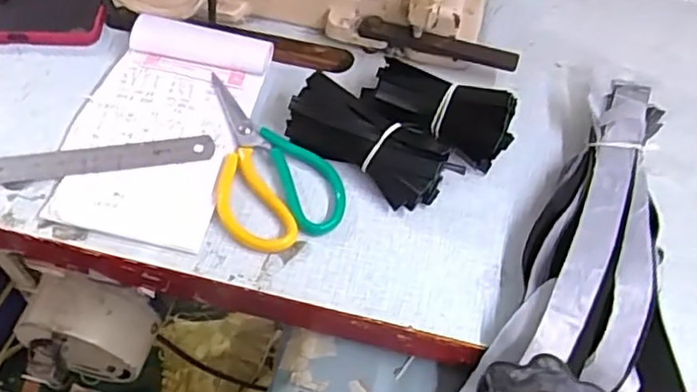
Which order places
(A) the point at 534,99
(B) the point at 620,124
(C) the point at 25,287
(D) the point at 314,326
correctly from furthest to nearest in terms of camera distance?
(C) the point at 25,287
(A) the point at 534,99
(B) the point at 620,124
(D) the point at 314,326

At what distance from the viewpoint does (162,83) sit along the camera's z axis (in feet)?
1.912

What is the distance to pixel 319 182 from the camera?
21.29 inches

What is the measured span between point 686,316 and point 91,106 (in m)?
0.527

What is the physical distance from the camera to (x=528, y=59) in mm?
696

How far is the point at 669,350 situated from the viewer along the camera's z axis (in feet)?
1.574

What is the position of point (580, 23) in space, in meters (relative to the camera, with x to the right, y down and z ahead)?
(0.265, -0.197, 0.735)

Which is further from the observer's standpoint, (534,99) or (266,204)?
(534,99)

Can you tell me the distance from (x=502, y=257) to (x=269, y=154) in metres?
0.215

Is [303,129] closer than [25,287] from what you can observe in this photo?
Yes

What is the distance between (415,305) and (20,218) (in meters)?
0.322

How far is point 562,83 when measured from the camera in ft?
2.157

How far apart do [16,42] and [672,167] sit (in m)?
0.639

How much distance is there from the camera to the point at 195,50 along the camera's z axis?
2.016 feet

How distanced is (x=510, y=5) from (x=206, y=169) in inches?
16.30

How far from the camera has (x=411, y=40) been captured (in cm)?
63.8

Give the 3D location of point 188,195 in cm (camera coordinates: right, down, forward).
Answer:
(-13.3, 0.0, 52.3)

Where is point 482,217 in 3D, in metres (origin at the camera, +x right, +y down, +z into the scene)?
(0.114, 0.018, 0.542)

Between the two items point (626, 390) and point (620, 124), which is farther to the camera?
point (620, 124)

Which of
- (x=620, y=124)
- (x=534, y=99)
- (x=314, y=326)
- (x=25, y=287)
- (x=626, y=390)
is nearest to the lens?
(x=626, y=390)

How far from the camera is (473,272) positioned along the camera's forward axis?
508 millimetres

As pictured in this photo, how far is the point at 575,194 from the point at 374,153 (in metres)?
0.167

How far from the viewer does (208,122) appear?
0.565 meters
